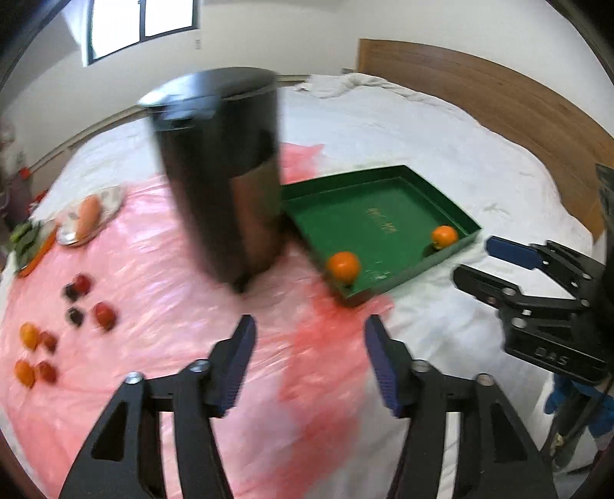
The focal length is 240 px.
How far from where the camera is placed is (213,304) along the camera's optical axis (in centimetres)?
24.7

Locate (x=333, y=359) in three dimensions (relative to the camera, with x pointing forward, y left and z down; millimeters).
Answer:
(200, -23, 92)

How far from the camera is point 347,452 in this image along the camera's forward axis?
0.140 meters

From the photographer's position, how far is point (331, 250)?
316mm

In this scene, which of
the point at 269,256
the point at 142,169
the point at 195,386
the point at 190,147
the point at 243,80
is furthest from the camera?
the point at 142,169

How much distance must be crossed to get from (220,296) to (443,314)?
0.861ft

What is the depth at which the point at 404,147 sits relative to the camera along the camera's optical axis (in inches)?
22.76

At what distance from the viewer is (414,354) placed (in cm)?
20.1

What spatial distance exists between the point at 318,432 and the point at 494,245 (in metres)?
0.215

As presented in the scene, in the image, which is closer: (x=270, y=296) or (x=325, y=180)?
(x=270, y=296)

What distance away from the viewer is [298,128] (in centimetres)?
63.4

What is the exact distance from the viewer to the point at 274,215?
264 mm

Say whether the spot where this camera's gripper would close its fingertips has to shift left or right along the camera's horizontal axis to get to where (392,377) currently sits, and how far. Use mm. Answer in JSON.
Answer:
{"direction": "right", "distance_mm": 30}

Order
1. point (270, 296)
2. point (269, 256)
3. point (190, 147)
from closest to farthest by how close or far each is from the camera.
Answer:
1. point (190, 147)
2. point (270, 296)
3. point (269, 256)

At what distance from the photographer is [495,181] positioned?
0.488m

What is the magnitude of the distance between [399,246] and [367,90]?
1051 mm

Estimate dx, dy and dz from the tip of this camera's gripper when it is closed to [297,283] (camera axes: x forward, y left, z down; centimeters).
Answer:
(13.9, 1.2, -0.7)

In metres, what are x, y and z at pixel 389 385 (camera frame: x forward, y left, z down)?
(0.071, -0.029, 0.045)

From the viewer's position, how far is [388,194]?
42.0 centimetres

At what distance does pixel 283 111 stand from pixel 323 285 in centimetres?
79.8

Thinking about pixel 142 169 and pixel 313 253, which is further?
pixel 142 169

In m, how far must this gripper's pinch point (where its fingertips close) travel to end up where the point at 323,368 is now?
0.090

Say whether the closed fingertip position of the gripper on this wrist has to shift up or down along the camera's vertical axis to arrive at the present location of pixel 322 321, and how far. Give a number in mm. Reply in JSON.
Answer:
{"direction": "down", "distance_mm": 28}

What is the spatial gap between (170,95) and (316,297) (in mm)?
241

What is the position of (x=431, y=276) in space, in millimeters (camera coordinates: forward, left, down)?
(289, -168, 24)

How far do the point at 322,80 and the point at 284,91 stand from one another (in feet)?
0.760
